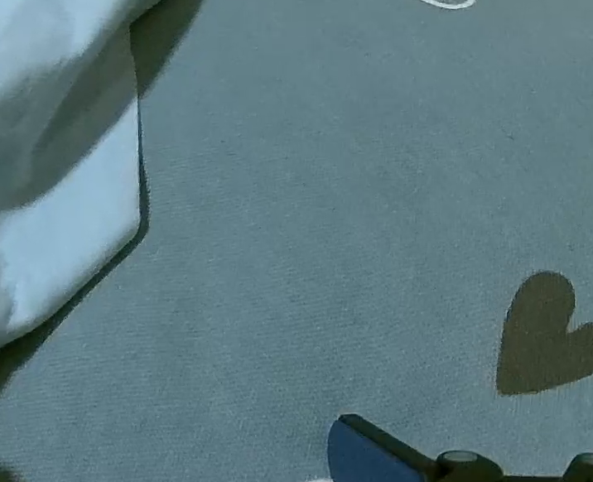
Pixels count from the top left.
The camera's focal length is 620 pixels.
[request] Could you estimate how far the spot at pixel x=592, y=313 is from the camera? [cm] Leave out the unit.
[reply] 16.5
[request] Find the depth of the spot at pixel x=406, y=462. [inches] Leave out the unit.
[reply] 4.1
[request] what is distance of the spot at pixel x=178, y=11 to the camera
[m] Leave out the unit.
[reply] 0.255
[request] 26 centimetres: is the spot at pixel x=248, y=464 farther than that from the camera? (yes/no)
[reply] no
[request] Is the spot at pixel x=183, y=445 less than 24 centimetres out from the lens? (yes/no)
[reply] yes
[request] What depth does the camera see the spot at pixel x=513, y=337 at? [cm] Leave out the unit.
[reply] 16.2
